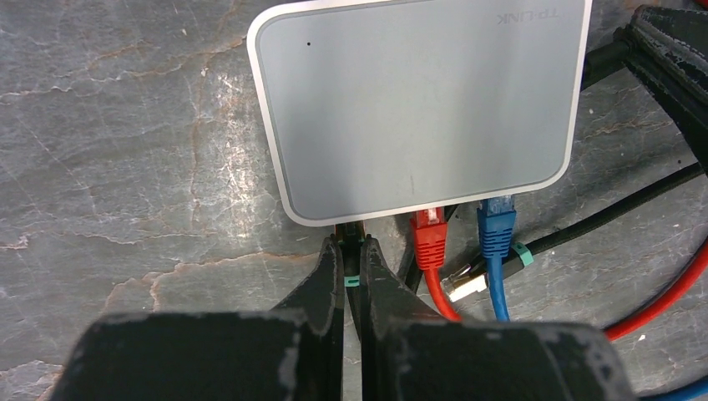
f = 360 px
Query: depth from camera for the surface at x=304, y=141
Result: Close to 11.4 cm.
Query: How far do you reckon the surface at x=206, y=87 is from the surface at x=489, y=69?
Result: Roughly 10.0 cm in a straight line.
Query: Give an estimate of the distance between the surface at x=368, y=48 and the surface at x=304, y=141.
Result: roughly 3.4 cm
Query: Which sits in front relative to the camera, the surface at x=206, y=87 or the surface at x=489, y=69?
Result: It looks like the surface at x=489, y=69 is nearer.
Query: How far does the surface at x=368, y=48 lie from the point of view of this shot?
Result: Looks like 10.4 cm.
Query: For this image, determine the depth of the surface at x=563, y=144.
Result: It's 12.6 cm away.
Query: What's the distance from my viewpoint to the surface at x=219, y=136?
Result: Close to 14.1 cm.
